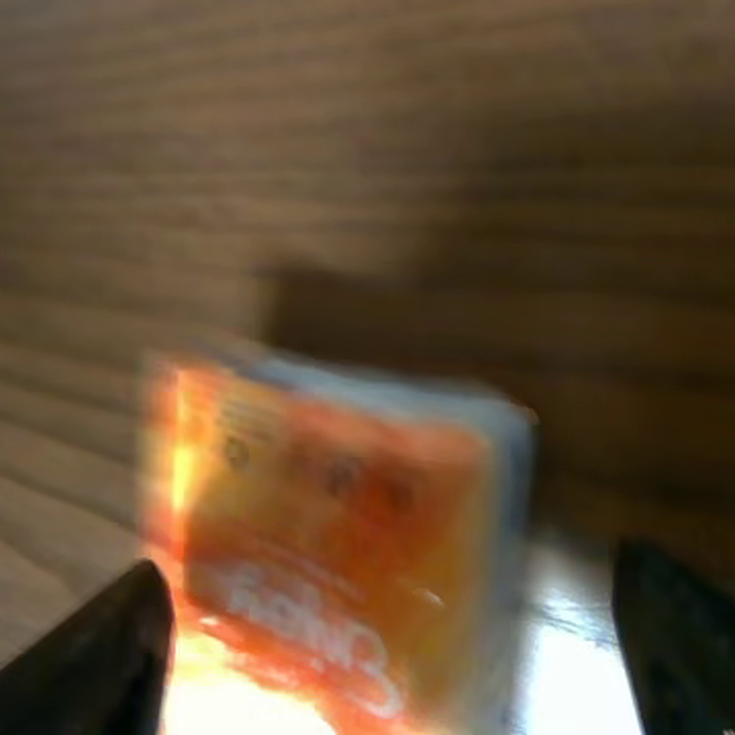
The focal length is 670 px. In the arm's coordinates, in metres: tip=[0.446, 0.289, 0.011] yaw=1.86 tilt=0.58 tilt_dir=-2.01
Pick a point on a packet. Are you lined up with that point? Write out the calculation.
Packet: pixel (341, 533)
Going straight down, the gripper lands at: (372, 608)
Offset right in the picture ≈ 0.000 m
Offset up in the picture ≈ 0.014 m
Picture right, in the arm's axes = (cos(yaw), sin(yaw)) = (cos(1.86), sin(1.86)) = (-0.285, 0.958)
Picture up, in the arm's axes = (-sin(yaw), cos(yaw)) = (-0.958, -0.285)
Move = offset right × picture right + offset up × picture up = 0.000 × (-0.285, 0.958) + 0.014 × (-0.958, -0.285) = (-0.013, -0.004) m
Goal = tip + move = (0.446, 0.289) + (-0.013, -0.004) = (0.433, 0.285) m
Length of the move = √((-0.013)² + (-0.004)²) = 0.014 m
Lined up (within 0.02 m)? 0.014 < 0.02, so yes
